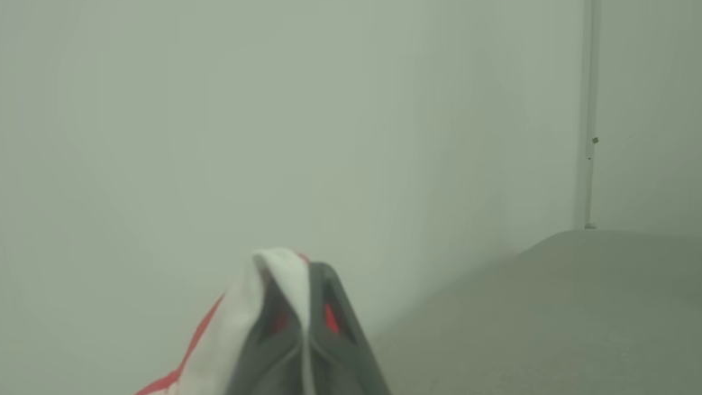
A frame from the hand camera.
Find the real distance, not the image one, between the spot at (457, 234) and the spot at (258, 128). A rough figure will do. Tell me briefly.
Roughly 23 in in a straight line.
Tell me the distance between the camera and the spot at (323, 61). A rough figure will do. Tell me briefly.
Roughly 29 in from the viewpoint.
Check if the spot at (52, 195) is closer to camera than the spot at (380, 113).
Yes
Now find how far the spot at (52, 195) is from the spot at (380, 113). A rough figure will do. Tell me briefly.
Just about 22 in.
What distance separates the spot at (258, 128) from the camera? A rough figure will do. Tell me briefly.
Estimated at 26 in.
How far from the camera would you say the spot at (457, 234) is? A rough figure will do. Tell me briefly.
Estimated at 41 in.
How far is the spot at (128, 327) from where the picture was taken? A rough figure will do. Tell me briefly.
I'd say 21 in.
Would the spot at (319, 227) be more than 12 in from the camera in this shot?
Yes
